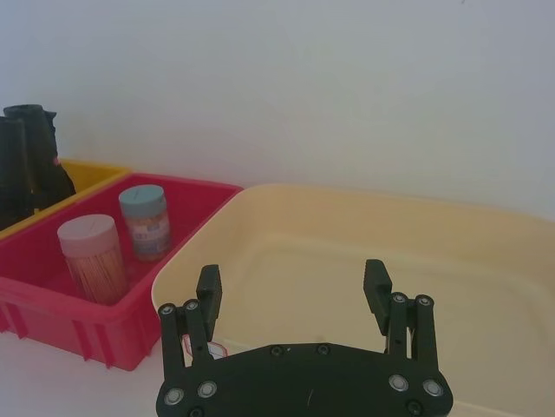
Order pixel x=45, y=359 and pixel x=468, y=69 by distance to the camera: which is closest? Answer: pixel x=45, y=359
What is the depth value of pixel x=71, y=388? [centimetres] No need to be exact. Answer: 26
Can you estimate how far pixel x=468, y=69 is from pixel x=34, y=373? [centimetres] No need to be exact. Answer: 47
